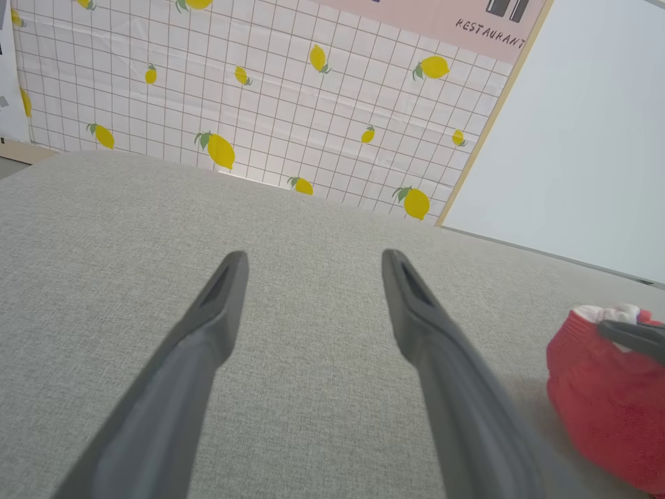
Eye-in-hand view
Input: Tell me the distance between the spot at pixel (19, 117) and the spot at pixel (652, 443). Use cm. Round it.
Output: It's about 134 cm.
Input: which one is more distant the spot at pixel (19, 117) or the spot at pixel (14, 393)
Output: The spot at pixel (19, 117).
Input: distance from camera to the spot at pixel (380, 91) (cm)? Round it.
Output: About 84 cm.
